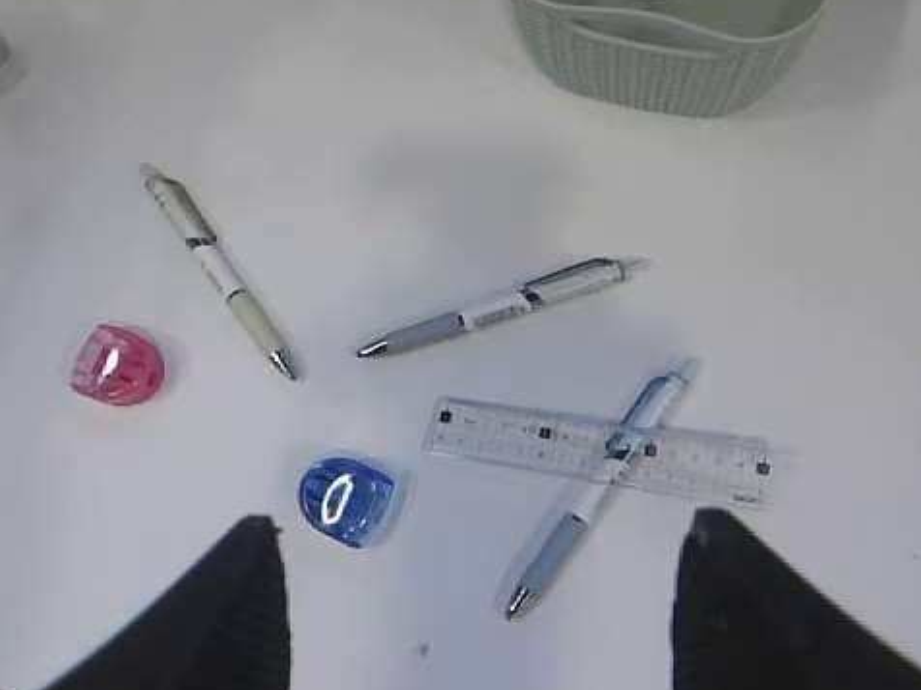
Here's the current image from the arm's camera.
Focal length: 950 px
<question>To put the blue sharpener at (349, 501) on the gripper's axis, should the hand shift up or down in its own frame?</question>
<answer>Down.</answer>
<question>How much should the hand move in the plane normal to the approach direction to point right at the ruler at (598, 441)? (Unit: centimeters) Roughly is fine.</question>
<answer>Right by 6 centimeters; down by 15 centimeters.</answer>
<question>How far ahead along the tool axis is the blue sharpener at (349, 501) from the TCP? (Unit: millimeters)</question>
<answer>268 millimeters.</answer>
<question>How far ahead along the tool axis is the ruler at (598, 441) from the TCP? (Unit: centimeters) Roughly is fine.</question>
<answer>29 centimeters.</answer>
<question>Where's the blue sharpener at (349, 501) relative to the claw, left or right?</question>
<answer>Left.</answer>
